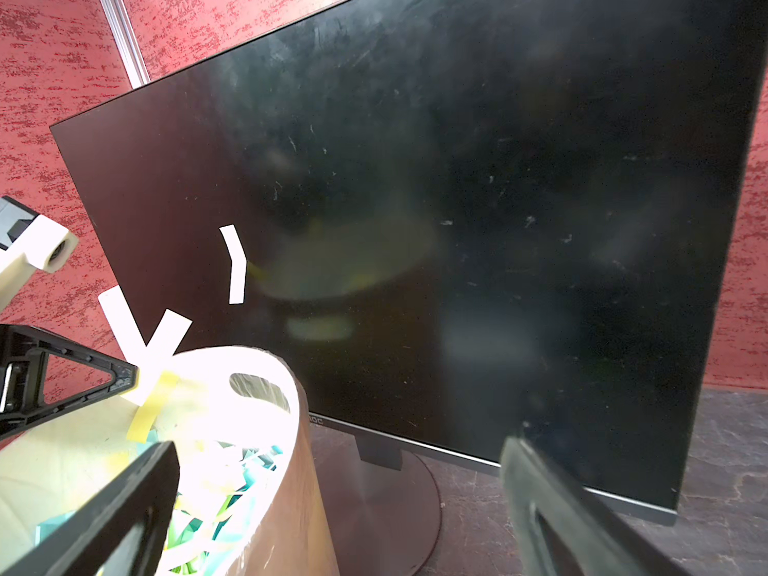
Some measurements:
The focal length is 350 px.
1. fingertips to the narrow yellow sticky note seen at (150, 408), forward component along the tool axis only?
19.7 centimeters.
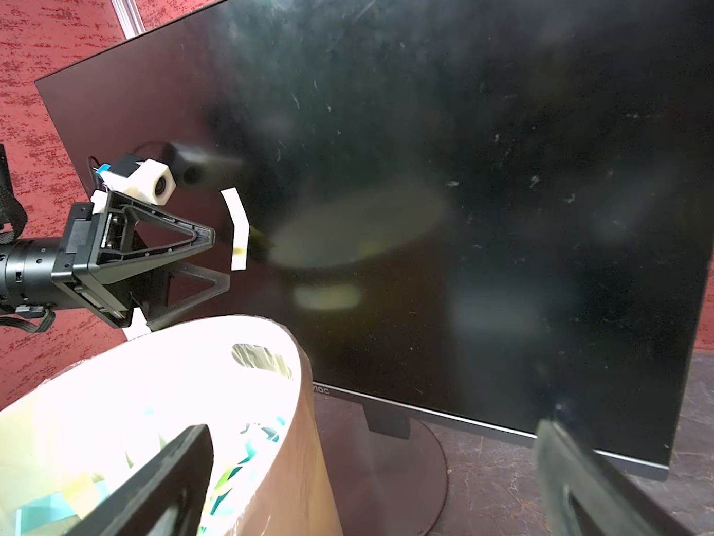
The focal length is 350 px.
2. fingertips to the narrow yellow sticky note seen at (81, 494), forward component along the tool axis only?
11.6 centimeters.
